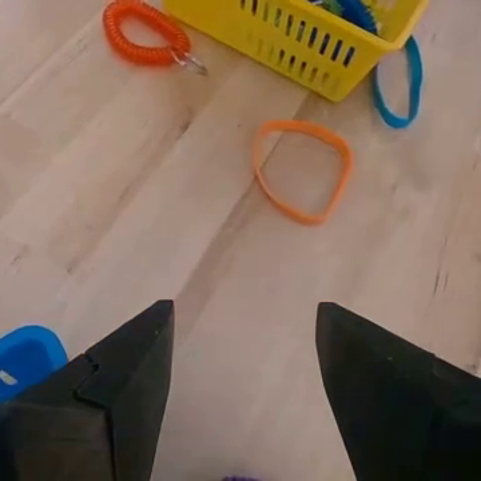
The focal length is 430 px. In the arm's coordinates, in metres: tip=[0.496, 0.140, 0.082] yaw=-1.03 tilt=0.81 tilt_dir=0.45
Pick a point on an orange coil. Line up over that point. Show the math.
Orange coil: pixel (161, 24)
Spot straight below the gripper: (217, 373)
Gap right in the picture ≈ -0.036 m
Gap up in the picture ≈ 0.204 m
Picture right, in the arm's axes = (cos(yaw), sin(yaw)) = (cos(-1.03), sin(-1.03)) = (0.515, -0.857)
Picture up, in the arm's axes = (-sin(yaw), cos(yaw)) = (0.857, 0.515)
Move = gap right × picture right + gap up × picture up = -0.036 × (0.515, -0.857) + 0.204 × (0.857, 0.515) = (0.156, 0.136) m
Target = tip + move = (0.496, 0.140) + (0.156, 0.136) = (0.652, 0.276) m
Length of the move = √(0.156² + 0.136²) = 0.207 m
Already lined up (within 0.02 m)? 0.207 ≥ 0.02, so no
